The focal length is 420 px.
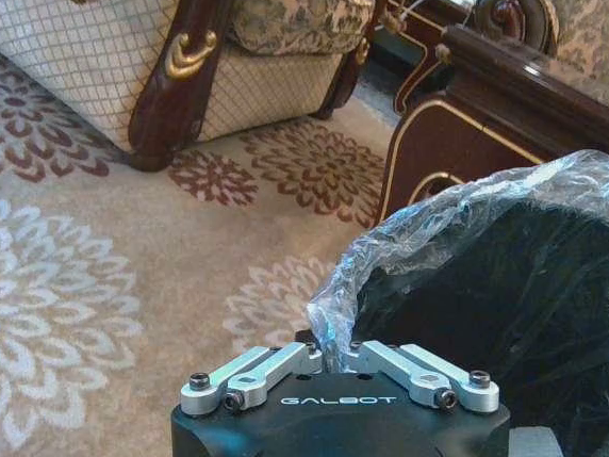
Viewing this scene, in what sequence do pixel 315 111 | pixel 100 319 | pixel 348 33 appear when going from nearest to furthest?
pixel 100 319 < pixel 348 33 < pixel 315 111

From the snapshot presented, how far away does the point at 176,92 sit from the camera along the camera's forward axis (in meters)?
0.822

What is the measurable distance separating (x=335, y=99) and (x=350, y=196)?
47.9 cm

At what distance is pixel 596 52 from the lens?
1953mm

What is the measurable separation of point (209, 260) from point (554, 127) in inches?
23.86

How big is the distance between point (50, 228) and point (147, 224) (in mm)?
162

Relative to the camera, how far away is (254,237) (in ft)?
2.956

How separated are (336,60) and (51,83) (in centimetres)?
82.7

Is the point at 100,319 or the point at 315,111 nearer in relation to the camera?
the point at 100,319

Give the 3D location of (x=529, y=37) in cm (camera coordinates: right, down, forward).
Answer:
(85.2, -72.1, 159.9)

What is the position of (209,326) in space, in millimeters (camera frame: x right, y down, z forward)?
(-155, 159, 675)

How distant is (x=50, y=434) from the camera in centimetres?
47.4

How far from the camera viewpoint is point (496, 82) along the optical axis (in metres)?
0.608

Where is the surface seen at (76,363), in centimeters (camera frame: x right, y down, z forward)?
(-30.3, 18.0, 54.7)

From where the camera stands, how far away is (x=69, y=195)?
0.780 meters

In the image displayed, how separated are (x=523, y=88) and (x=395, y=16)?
3.608 feet

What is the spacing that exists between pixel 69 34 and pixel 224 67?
30.0 cm

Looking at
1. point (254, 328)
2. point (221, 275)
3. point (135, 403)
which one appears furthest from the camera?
point (221, 275)

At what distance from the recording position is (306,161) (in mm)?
1268

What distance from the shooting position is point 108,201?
80.9 cm

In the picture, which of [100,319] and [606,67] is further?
[606,67]

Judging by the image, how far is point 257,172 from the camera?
3.648ft

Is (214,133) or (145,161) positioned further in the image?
(214,133)
